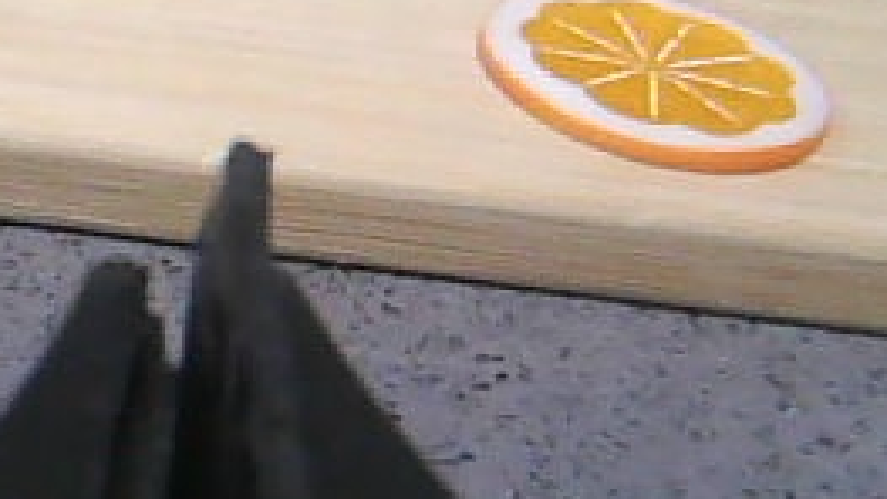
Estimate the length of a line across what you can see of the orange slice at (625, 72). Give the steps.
Physical size ≈ 5.8 cm
Endpoints: (484, 32), (828, 130)
Size in the image = √((828 − 484)² + (130 − 32)²) = 358 px
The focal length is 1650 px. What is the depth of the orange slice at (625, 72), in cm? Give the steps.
Distance from the camera = focal length × physical size / size in the image = 1650 × 5.8 / 358 = 26.7 cm
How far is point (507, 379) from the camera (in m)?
0.24
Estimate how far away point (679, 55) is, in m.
0.29
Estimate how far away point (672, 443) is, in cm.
22.9
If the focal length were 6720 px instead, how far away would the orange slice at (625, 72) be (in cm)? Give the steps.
Distance from the camera = focal length × physical size / size in the image = 6720 × 5.8 / 358 = 108.9 cm
